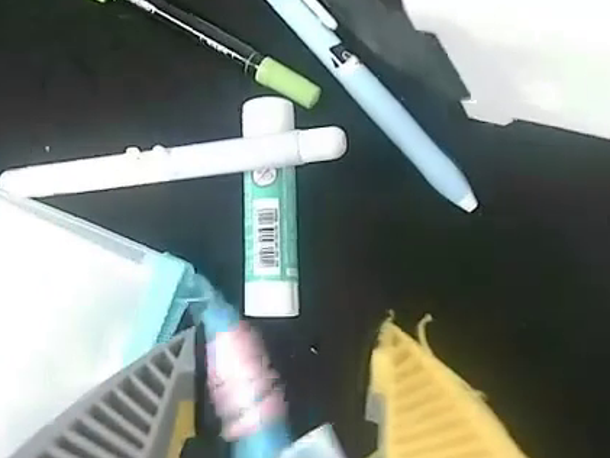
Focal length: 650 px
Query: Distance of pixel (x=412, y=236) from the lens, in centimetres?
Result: 27.8 cm
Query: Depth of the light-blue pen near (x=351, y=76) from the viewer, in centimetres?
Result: 29.6 cm
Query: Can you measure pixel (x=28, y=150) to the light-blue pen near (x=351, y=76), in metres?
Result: 0.163 m
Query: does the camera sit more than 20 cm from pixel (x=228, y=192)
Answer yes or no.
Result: yes
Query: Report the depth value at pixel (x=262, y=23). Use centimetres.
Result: 31.9 cm
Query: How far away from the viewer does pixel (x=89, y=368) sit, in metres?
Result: 0.281 m
